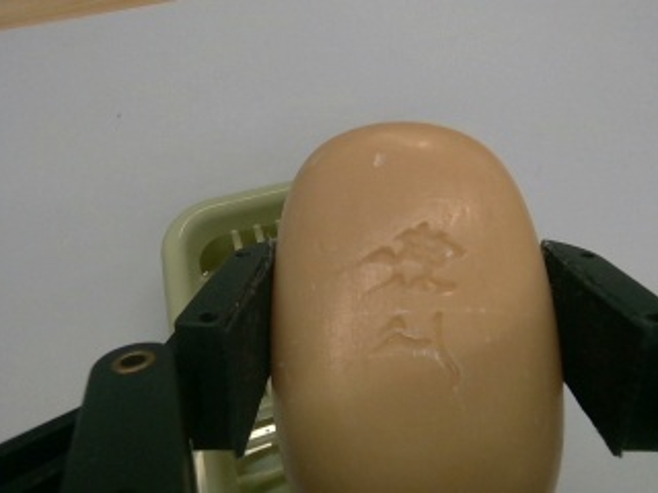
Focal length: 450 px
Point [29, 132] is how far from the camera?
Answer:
226 millimetres
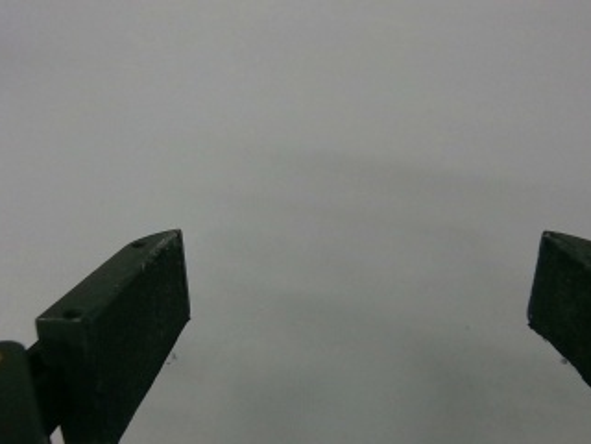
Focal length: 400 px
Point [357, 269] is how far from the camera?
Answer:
138 millimetres
